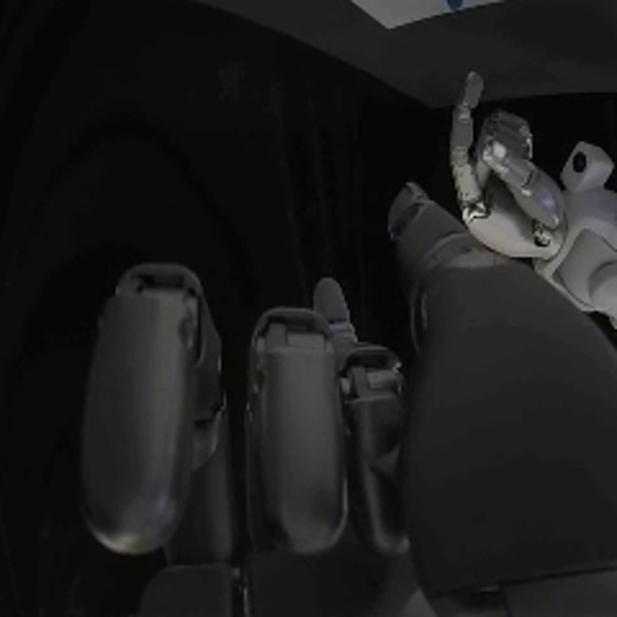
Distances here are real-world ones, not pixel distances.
How far does the spot at [420, 62] sit from the spot at [569, 34]?
263 millimeters
Please estimate how far the spot at [222, 3] lies from the spot at [260, 19].
61 millimeters
Find out if the spot at [222, 3] is farther than 450 millimeters from the camera
(Y/N)
N
